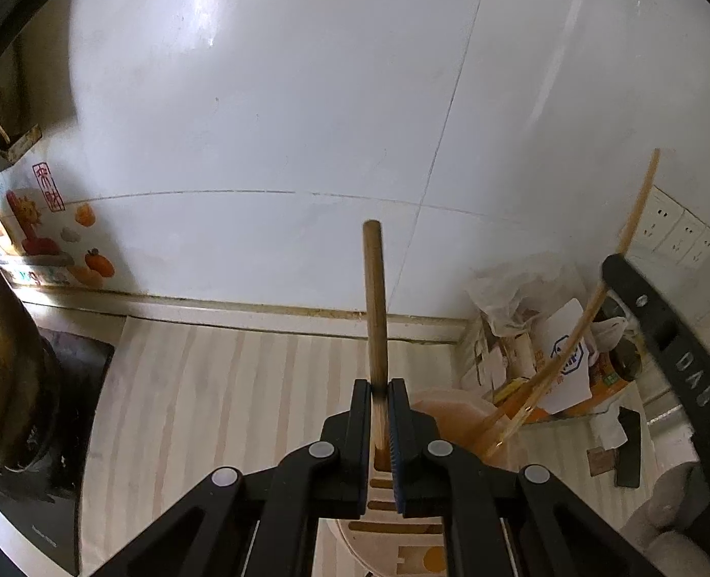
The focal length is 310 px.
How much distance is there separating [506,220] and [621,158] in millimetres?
154

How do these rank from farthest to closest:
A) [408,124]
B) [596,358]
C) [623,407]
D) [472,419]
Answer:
[623,407] > [596,358] > [408,124] > [472,419]

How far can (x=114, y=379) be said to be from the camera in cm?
36.2

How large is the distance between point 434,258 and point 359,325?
0.15 meters

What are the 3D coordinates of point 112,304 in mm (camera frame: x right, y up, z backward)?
(-420, -19, -417)

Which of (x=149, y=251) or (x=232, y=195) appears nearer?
(x=232, y=195)

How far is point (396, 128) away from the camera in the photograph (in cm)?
23.0

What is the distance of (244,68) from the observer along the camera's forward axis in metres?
0.19

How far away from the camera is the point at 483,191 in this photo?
0.27 metres

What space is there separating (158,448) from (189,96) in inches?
16.07

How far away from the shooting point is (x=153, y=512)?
258mm

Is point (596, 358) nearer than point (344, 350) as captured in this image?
Yes

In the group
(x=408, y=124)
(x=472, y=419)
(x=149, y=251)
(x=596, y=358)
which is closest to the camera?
(x=472, y=419)

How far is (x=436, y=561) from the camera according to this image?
133 millimetres

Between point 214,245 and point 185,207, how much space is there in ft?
0.20

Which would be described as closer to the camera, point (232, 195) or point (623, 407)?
point (232, 195)

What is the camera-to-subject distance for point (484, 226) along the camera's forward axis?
0.30 metres

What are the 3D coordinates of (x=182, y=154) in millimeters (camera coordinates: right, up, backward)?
(-163, 128, -243)

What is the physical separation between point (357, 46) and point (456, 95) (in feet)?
0.28

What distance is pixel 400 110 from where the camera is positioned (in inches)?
8.56

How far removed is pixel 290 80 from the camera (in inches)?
7.78

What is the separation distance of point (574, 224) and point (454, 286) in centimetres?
17.2

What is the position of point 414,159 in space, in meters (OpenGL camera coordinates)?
(0.050, 0.113, -0.252)
